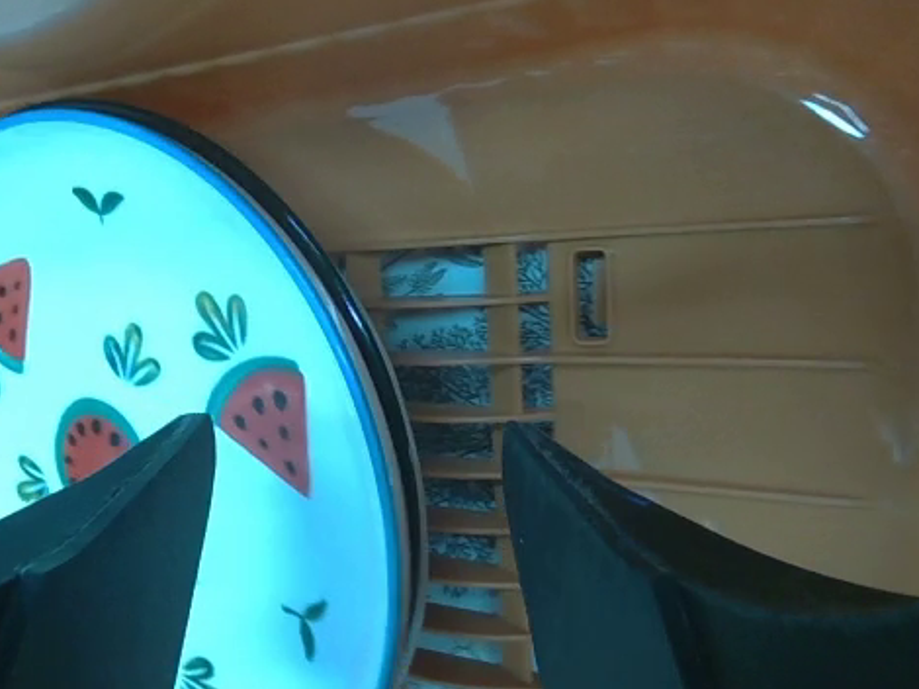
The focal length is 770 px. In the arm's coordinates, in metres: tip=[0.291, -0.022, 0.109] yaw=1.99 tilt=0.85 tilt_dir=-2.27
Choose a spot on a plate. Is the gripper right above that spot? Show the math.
Plate: pixel (96, 278)
Spot straight below the gripper: (388, 420)
Offset right in the image ~ -0.089 m
Offset up in the image ~ 0.027 m
Image right, in the arm's axes = (cos(yaw), sin(yaw)) = (cos(1.99), sin(1.99)) = (-0.407, 0.913)
Image up, in the arm's axes = (-sin(yaw), cos(yaw)) = (-0.913, -0.407)
Move = offset right * image right + offset up * image up = -0.089 * (-0.407, 0.913) + 0.027 * (-0.913, -0.407) = (0.012, -0.092) m
New position = tip + move = (0.291, -0.022) + (0.012, -0.092) = (0.303, -0.114) m
Length of the move = sqrt(0.012**2 + (-0.092)**2) = 0.093 m
Lined up (within 0.02 m)? 0.093 >= 0.02, so no
